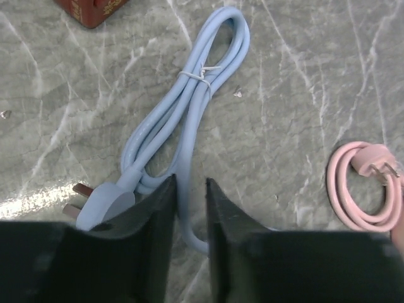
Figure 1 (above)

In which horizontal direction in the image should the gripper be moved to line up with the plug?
right
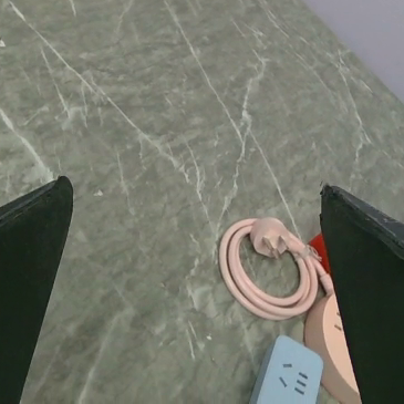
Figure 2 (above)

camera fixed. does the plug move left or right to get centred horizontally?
left
